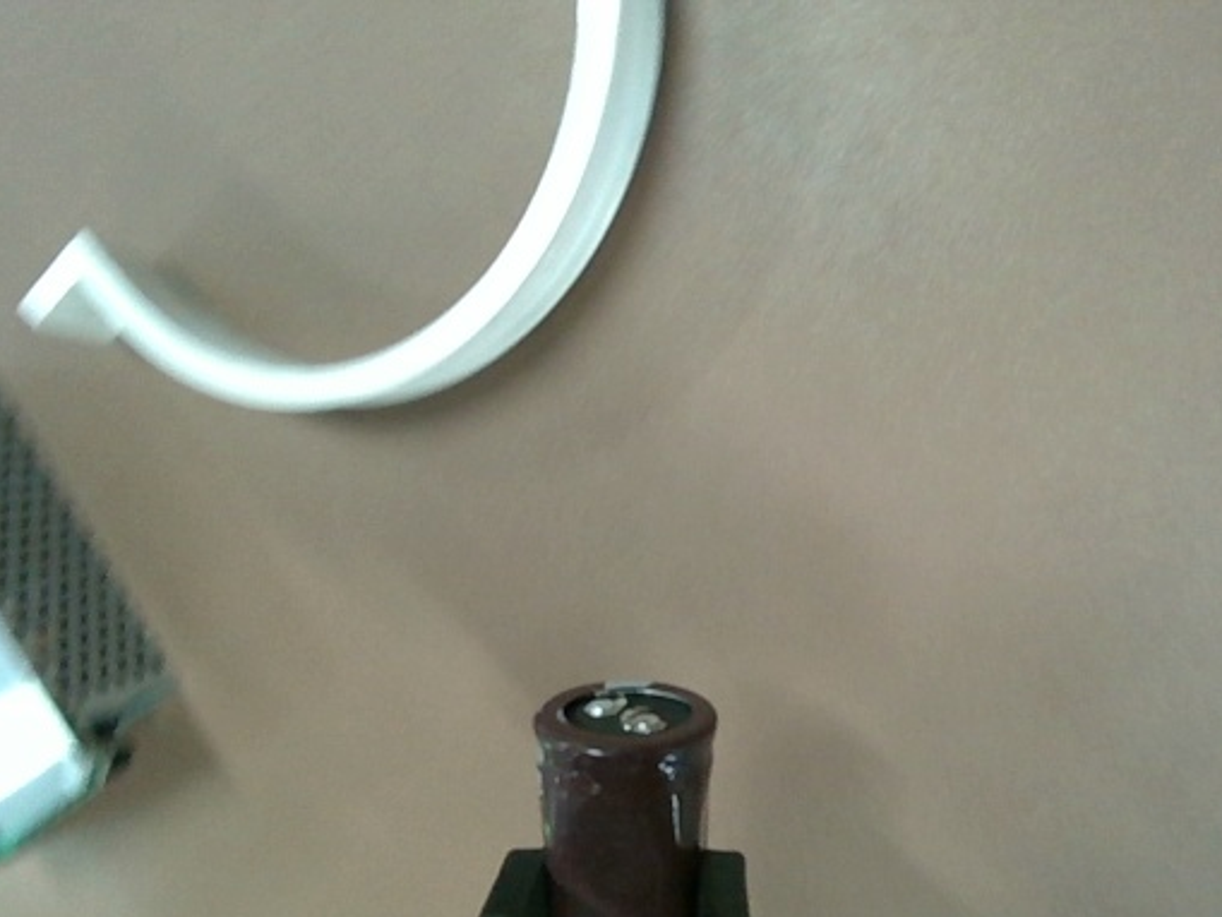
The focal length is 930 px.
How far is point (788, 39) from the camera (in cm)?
18.5
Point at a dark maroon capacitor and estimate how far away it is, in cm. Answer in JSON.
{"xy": [627, 750], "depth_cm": 14.5}
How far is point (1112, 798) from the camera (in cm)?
19.8
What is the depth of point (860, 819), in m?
0.217
